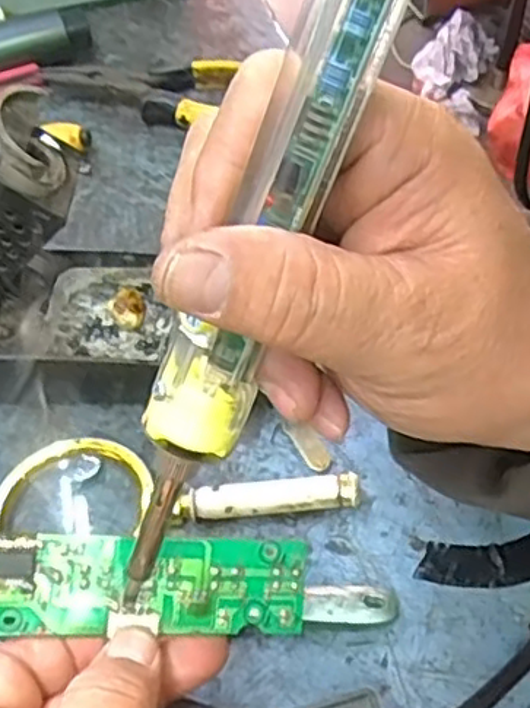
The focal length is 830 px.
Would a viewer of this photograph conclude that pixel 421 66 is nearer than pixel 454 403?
No

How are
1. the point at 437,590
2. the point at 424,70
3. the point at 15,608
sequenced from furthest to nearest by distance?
the point at 424,70, the point at 437,590, the point at 15,608

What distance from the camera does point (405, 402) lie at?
208mm

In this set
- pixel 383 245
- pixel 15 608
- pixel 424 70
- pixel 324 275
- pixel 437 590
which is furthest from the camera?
pixel 424 70

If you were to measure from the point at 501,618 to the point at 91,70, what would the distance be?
15.84 inches

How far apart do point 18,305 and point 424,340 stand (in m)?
0.246

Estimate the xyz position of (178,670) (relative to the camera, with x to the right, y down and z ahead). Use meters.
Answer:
(-0.027, 0.100, 0.265)

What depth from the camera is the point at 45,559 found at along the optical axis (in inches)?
10.20

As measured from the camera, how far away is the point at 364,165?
200mm

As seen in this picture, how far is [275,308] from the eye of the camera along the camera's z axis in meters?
0.182

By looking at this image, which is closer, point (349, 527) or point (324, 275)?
point (324, 275)

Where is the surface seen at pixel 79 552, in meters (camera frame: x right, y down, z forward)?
(-0.058, 0.062, 0.263)

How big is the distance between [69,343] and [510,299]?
25.0cm

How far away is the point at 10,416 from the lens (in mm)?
390

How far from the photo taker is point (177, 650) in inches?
10.54

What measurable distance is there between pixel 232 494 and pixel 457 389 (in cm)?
15.9

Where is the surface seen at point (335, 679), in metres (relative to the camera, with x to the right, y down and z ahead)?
(0.026, 0.120, 0.309)

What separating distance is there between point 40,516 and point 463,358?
221 millimetres

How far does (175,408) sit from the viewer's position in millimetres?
216

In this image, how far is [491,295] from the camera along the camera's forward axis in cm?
20.1

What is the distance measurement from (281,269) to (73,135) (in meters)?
0.344

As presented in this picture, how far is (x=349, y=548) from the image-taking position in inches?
13.33

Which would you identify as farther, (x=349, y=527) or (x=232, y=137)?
(x=349, y=527)
